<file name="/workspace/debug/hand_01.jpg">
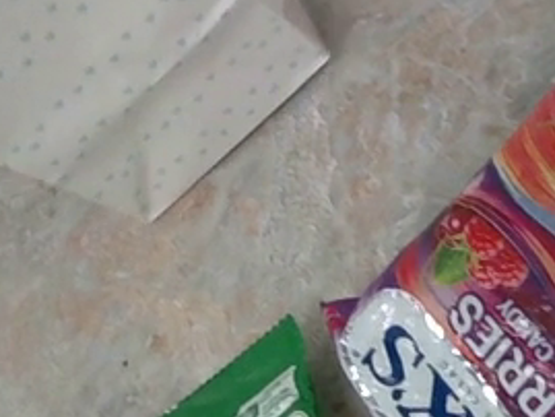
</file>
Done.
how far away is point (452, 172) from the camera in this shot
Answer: 0.285 m
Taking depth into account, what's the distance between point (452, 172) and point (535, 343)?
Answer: 0.091 m
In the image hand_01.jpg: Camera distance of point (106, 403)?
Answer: 0.349 m
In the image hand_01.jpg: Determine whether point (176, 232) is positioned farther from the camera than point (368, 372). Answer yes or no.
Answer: yes
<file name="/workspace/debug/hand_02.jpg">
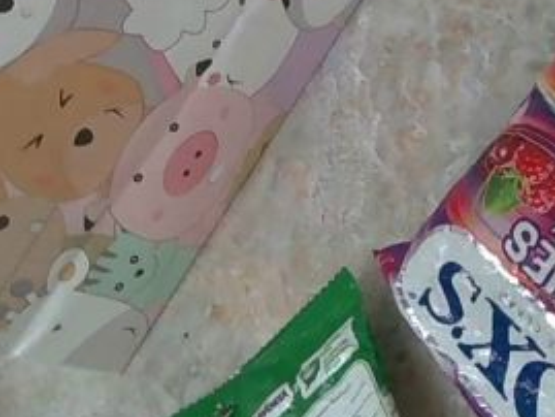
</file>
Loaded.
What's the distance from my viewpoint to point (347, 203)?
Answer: 0.308 m
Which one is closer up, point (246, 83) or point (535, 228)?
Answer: point (535, 228)
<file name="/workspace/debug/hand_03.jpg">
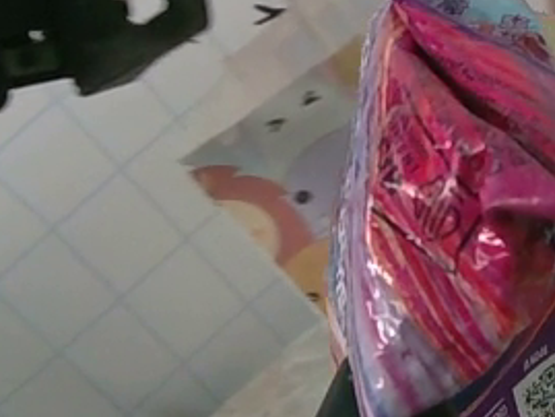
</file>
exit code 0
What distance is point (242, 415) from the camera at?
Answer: 0.699 m
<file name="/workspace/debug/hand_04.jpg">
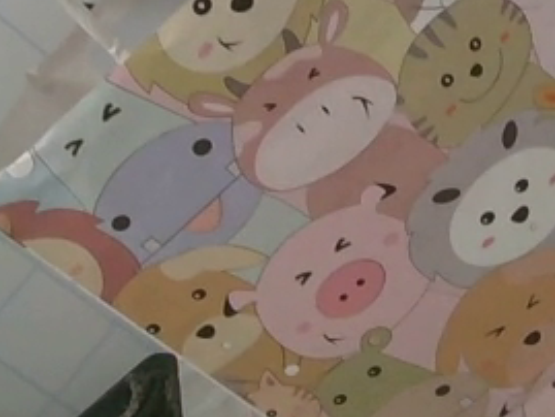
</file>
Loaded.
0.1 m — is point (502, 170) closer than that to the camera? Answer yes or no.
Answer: no
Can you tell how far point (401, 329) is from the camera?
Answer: 0.295 m
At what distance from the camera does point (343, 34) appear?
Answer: 0.235 m
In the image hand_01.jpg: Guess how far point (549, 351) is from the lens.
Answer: 0.206 m
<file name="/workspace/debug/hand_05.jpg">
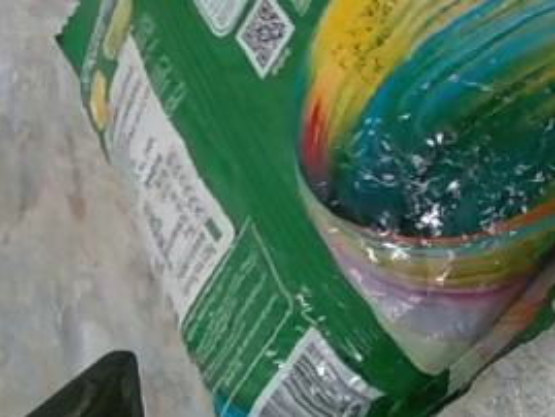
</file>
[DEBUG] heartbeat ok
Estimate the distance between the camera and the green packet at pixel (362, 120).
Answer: 0.121 m
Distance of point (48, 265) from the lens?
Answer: 0.290 m
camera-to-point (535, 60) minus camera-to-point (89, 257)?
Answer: -0.167 m
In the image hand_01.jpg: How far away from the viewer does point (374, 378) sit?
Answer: 0.246 m
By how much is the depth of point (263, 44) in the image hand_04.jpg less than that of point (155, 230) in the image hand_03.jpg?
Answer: 0.520 m
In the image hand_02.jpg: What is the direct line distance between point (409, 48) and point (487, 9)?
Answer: 0.036 m
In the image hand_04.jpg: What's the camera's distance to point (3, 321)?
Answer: 0.714 m
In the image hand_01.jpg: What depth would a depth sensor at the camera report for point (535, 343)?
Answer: 0.208 m
